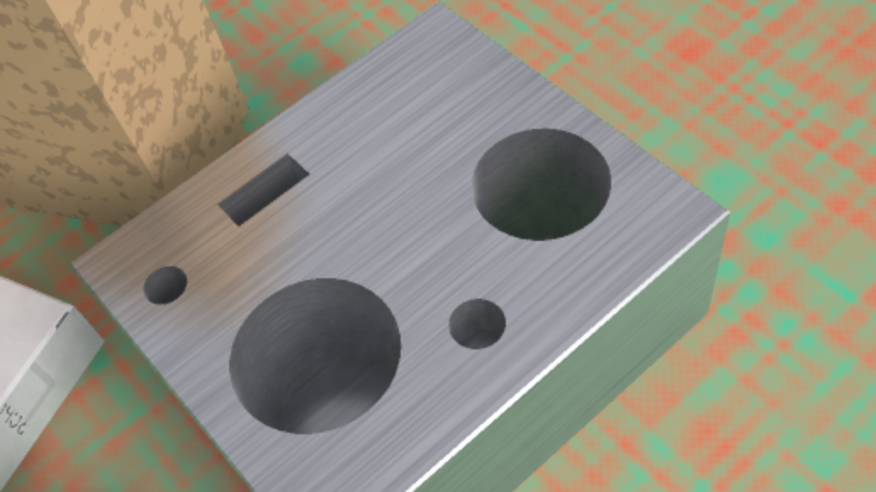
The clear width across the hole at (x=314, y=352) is 30 mm.
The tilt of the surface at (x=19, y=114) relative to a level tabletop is 90°.
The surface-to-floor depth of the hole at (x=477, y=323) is 11 mm.
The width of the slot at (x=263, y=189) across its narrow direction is 8 mm.
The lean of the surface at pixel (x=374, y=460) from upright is 90°.
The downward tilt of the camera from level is 56°.
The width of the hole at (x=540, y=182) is 26 mm.
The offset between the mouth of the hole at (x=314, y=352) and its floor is 33 mm.
